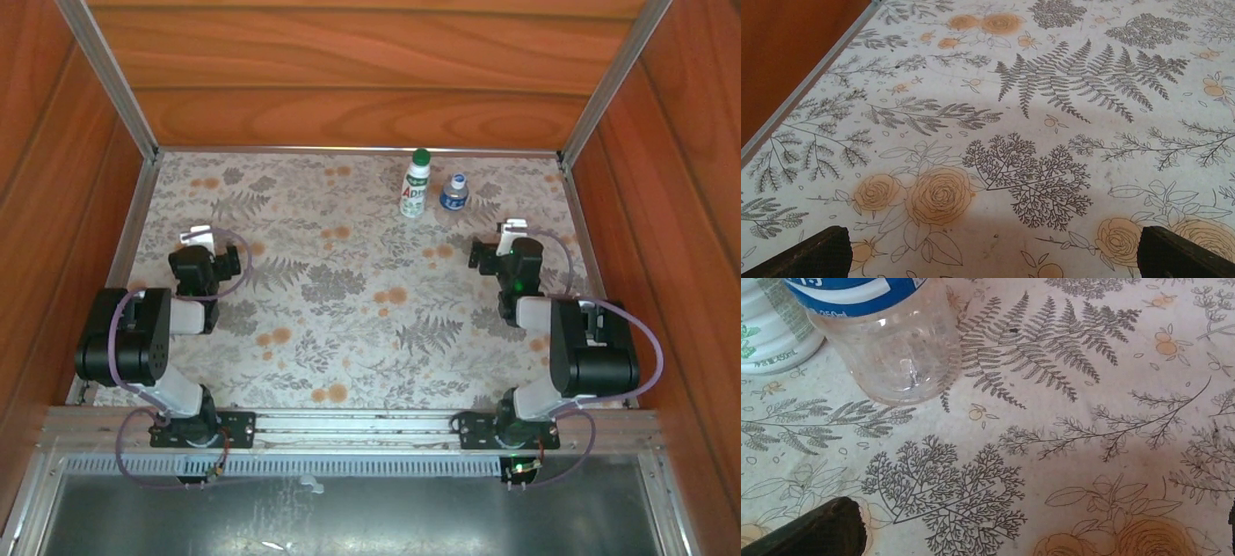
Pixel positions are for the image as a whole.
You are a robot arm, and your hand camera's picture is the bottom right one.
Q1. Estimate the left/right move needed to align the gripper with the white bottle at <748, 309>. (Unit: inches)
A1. 6.1 inches to the left.

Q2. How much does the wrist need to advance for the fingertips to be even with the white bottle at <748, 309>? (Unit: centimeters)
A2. 12.5 centimeters.

